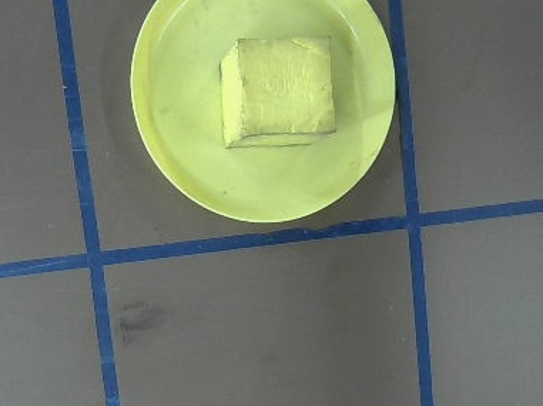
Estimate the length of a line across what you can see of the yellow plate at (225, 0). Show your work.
Real span ≈ 18.3 cm
Opposite edges: (131, 90), (394, 90)
Apparent span = 394 - 131 = 263 px
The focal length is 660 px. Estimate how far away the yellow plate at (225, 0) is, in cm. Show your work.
Depth = focal length · real span / apparent span = 660 · 18.3 / 263 = 45.9 cm
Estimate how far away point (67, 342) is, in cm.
47.1
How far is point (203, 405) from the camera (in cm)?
48.7
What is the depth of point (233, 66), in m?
0.417
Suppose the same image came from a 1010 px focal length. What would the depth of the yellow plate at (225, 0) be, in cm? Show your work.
Depth = focal length · real span / apparent span = 1010 · 18.3 / 263 = 70.3 cm
